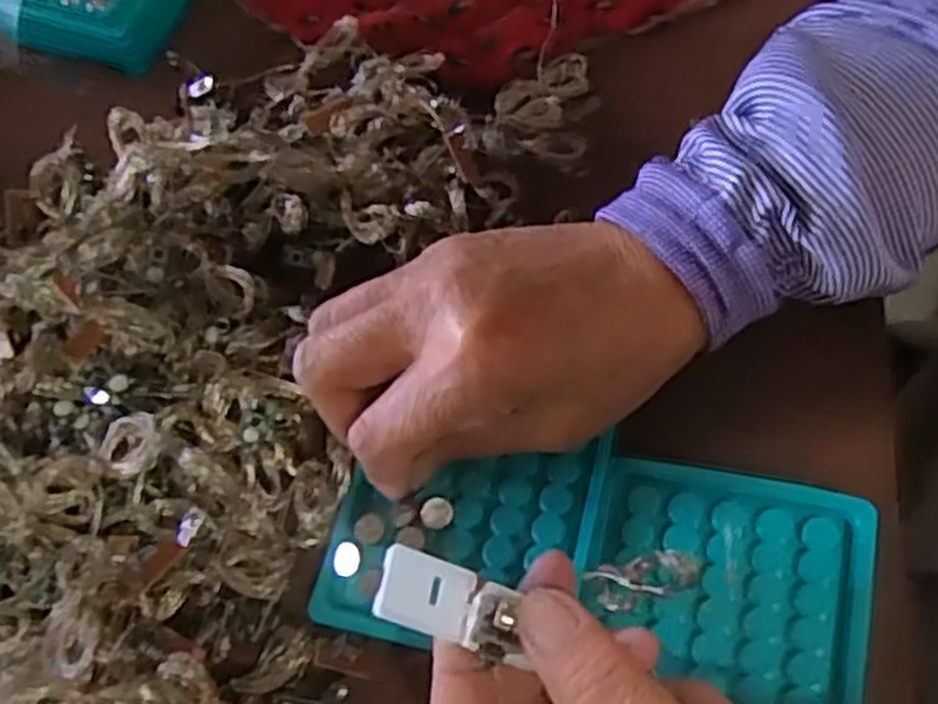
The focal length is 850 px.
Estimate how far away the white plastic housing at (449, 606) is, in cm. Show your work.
Edge pixels: (374, 599), (526, 658)
Physical size ≈ 4.5 cm
Apparent size = √((526 - 374)² + (658 - 599)²) = 163 px
Distance from the camera = focal length × physical size / apparent size = 850 × 4.5 / 163 = 23.5 cm
